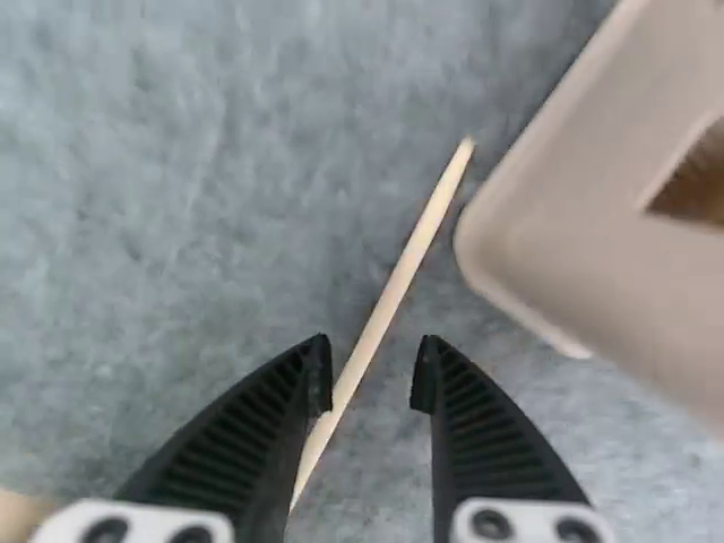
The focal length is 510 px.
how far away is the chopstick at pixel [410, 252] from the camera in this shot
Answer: approx. 15.3 cm
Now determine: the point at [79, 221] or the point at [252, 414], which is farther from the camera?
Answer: the point at [79, 221]
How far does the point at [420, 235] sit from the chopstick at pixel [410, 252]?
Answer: approx. 0.6 cm
